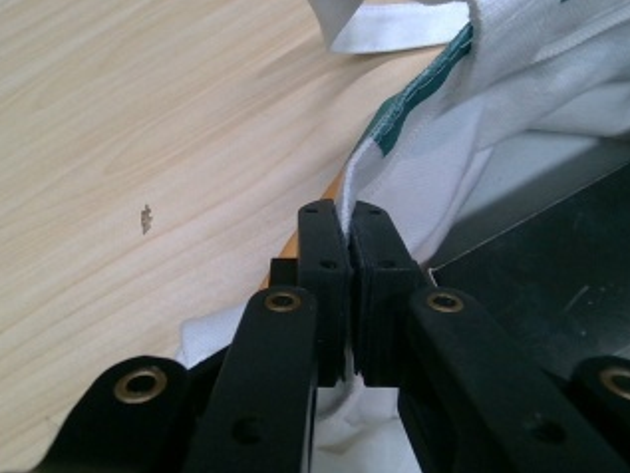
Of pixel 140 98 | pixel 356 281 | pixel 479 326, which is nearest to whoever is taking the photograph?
pixel 479 326

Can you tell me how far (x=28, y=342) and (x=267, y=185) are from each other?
142mm

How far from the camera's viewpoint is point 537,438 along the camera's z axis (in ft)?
0.171

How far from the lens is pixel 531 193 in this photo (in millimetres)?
202

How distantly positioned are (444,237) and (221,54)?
169mm

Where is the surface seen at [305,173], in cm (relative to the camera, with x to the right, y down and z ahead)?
(-0.5, -3.2, 22.3)

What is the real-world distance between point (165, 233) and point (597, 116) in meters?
0.216

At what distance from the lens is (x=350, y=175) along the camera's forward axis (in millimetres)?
115

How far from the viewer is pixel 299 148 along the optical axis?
0.228 metres

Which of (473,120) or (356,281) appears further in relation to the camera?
(473,120)

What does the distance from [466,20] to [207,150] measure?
6.26 inches

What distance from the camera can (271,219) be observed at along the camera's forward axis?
21.7cm

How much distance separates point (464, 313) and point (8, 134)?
0.285 meters

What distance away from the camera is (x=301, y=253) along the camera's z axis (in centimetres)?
9.1

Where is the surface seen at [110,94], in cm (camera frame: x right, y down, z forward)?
(-12.2, -8.5, 25.4)

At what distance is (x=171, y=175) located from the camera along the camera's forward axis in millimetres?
232

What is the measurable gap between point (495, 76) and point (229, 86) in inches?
5.68

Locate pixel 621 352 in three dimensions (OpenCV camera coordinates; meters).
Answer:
(0.089, 0.034, 0.125)

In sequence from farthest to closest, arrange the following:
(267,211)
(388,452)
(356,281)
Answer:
(267,211), (388,452), (356,281)

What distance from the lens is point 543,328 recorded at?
0.423 ft

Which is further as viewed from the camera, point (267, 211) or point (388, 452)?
point (267, 211)

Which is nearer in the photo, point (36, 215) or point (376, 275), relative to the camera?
point (376, 275)

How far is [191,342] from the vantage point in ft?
0.629
